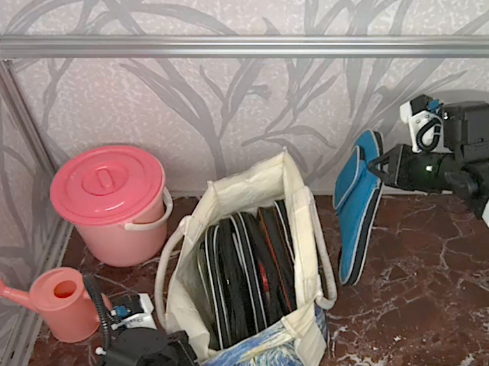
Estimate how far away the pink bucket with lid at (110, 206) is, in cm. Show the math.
Edge pixels: (110, 147), (110, 265)
Actual size ≈ 24.6 cm
Size in the image = 265 - 147 = 118 px
Focal length ≈ 510 px
Depth = focal length · actual size / size in the image = 510 · 24.6 / 118 = 106.3 cm
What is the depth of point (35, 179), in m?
1.16
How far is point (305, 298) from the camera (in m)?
0.79
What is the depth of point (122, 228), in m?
0.95
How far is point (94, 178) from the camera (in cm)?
100.0
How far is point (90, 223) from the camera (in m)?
0.95
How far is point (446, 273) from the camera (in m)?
1.09
